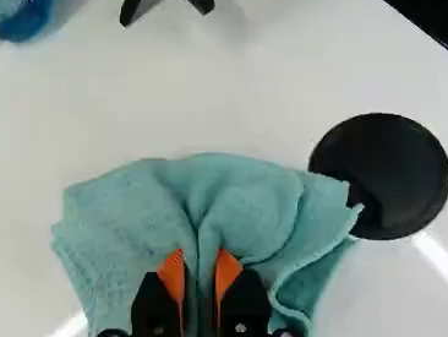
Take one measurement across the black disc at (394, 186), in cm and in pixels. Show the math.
Physical size ≈ 8.8 cm
Opposite edges: (349, 118), (422, 227)
Apparent size = sqrt((422 - 349)^2 + (227 - 118)^2) = 131 px
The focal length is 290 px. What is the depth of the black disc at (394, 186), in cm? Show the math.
Distance = focal length * physical size / apparent size = 290 * 8.8 / 131 = 19.5 cm
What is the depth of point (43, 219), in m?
0.25
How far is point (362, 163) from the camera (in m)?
0.20
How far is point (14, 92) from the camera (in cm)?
27.8
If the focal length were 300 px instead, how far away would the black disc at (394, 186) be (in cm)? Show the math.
Distance = focal length * physical size / apparent size = 300 * 8.8 / 131 = 20.2 cm
